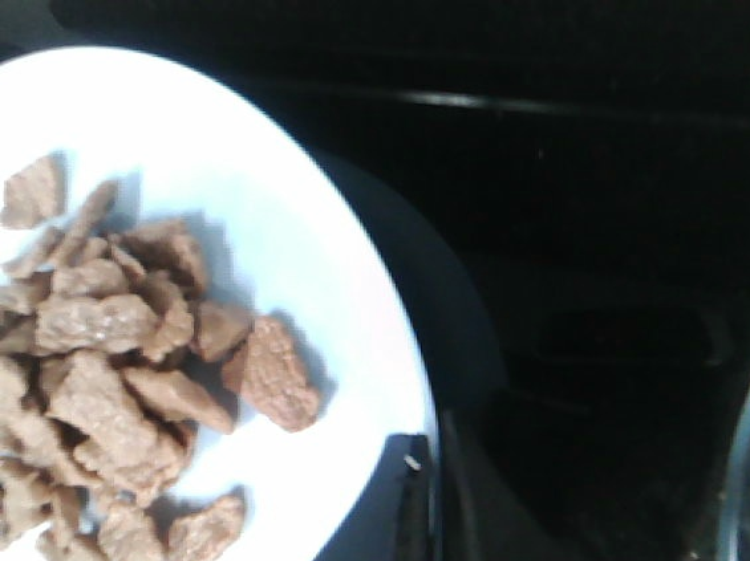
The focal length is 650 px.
the meat @ (267, 372) or the plate @ (193, 153) closer to end-of-arm tool	the meat
